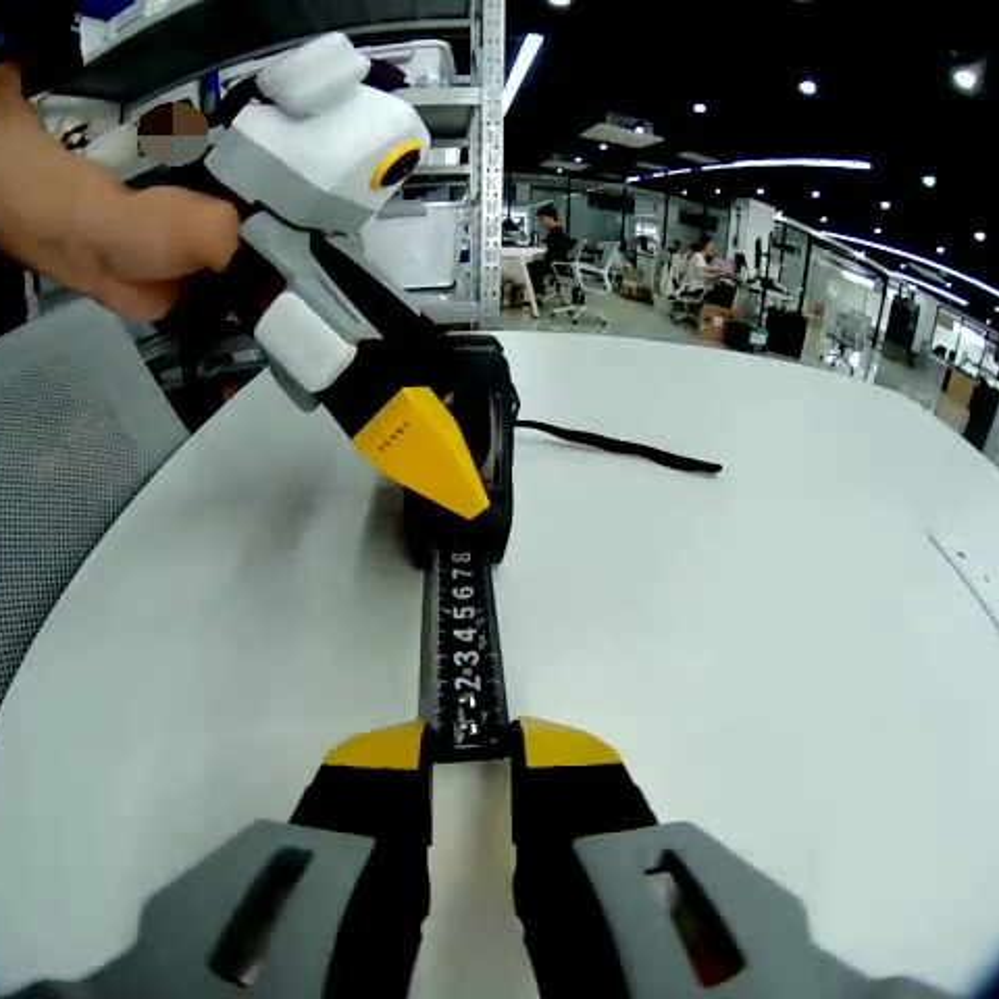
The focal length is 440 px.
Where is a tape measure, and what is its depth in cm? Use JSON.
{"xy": [467, 716], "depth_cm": 11.8}
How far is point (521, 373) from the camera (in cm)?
40.3
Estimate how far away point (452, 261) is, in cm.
104.8
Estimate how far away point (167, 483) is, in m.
0.248
